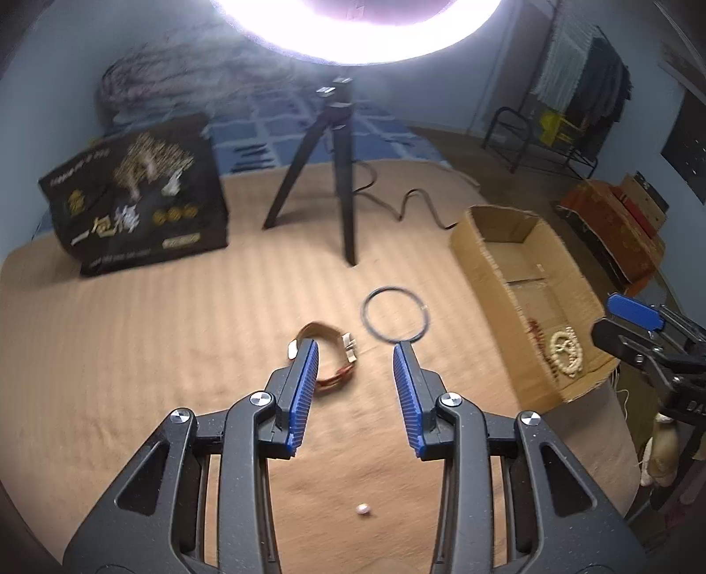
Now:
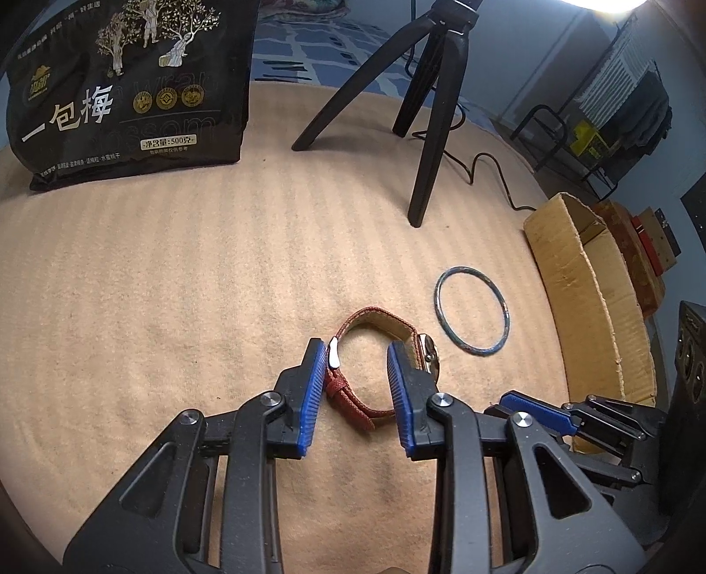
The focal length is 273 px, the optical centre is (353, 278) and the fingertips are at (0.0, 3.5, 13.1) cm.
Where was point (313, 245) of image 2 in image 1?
[279, 292]
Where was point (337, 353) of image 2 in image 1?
[297, 350]
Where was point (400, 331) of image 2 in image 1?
[333, 335]
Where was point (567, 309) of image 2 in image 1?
[487, 299]
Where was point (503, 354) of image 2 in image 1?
[423, 342]
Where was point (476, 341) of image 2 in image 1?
[397, 335]
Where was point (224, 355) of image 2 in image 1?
[235, 358]
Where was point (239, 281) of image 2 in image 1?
[237, 319]
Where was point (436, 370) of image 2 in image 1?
[355, 353]
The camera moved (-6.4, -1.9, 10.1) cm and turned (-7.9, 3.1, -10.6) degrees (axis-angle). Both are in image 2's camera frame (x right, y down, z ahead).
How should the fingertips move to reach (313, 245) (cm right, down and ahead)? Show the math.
Match in image 1: (279, 292)
Lens distortion: too large to triangulate
Estimated depth ≈ 17.0 cm
Right of the camera = (x − centre x) × depth / focal length = (313 − 353) × 17.0 / 273 = -2.5 cm
Down from the camera = (y − centre y) × depth / focal length = (245 − 278) × 17.0 / 273 = -2.1 cm
From the fingertips = (right, down, depth) − fingertips = (-2.5, -2.1, 17.0) − (0.0, 3.5, 13.1) = (-2.5, -5.6, 3.9) cm
Would the fingertips close on that exact spot? no
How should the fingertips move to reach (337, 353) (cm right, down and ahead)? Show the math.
Match in image 1: (297, 350)
Lens distortion: small
Without the rotation = (297, 350) rotated by (7.9, -3.1, 10.6) degrees = (274, 299)
Shift in x = 274 − 337 = -63 px
Pixels from centre = 274 − 353 = -79 px
Depth = (focal length × move right − pixels from centre × move ahead) / shift = (273 × (-6.4) − (-79) × 10.1) / (-63) = (-1747.2 − (-797.9)) / (-63) = -949.3 / (-63) = 15.1 cm
Right of the camera = (x − centre x) × depth / focal length = (337 − 353) × 15.1 / 273 = -0.9 cm
Down from the camera = (y − centre y) × depth / focal length = (353 − 278) × 15.1 / 273 = 4.1 cm
From the fingertips = (right, down, depth) − fingertips = (-0.9, 4.1, 15.1) − (0.0, 3.5, 13.1) = (-0.9, 0.6, 2.0) cm
Would the fingertips close on that exact spot? no
